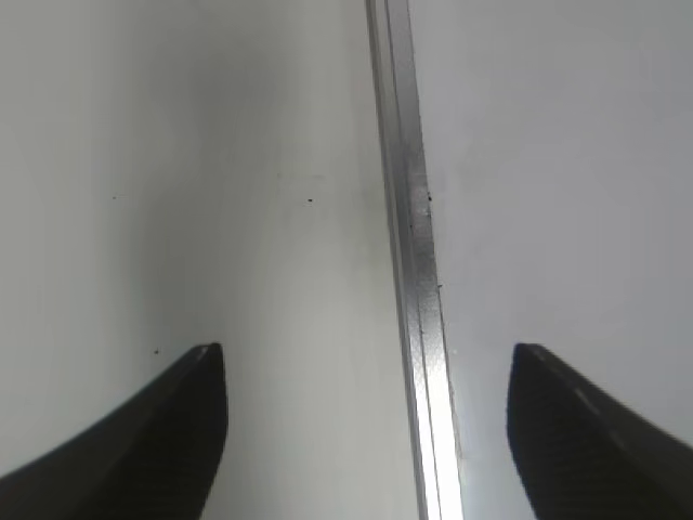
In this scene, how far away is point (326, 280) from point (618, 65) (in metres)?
0.176

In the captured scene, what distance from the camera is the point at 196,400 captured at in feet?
0.330

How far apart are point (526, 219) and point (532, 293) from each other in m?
0.035

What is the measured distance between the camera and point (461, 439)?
248 millimetres

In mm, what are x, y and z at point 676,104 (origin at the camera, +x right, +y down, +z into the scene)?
(159, -67, 260)

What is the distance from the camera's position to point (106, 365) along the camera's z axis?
254 millimetres

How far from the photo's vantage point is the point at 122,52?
0.869 ft

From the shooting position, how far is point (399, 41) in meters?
0.260

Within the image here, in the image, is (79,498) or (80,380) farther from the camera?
(80,380)

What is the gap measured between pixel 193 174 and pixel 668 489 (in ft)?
0.769

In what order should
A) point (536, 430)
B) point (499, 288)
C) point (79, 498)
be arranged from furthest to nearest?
1. point (499, 288)
2. point (536, 430)
3. point (79, 498)

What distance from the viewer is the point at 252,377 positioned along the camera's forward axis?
0.835 ft

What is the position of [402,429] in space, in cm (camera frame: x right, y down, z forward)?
(2.6, 8.9, 25.4)

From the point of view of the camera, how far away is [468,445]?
248 mm

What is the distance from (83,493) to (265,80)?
0.745 feet

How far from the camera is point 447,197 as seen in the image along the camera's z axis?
0.839 feet

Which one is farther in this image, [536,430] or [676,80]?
[676,80]

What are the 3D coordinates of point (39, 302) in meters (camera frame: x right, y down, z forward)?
(-0.146, 0.029, 0.256)

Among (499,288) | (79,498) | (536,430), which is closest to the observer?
(79,498)

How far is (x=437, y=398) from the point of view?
249mm

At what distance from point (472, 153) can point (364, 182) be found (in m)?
0.054
